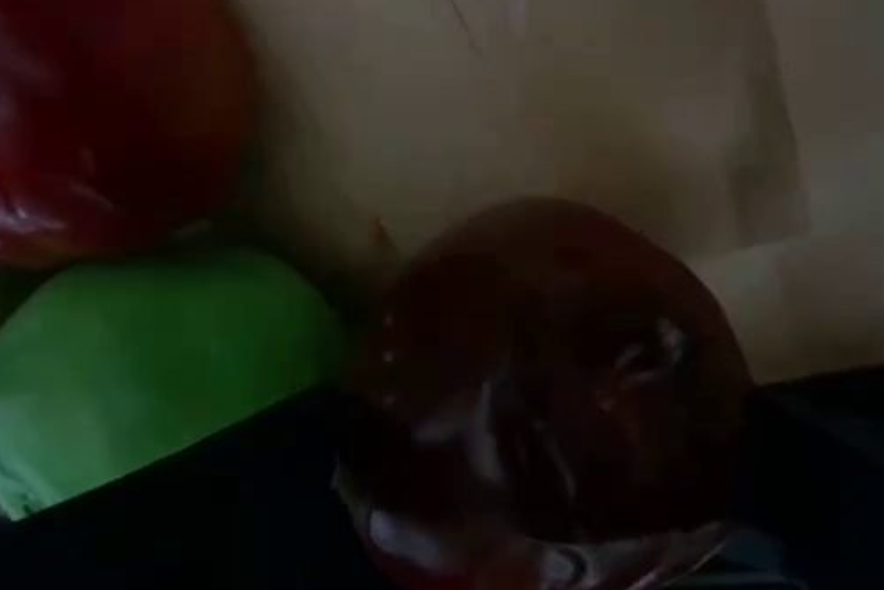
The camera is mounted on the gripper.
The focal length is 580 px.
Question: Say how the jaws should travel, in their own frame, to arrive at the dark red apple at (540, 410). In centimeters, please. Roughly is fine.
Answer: I'd say 0 centimeters left, 1 centimeter up and 2 centimeters back.

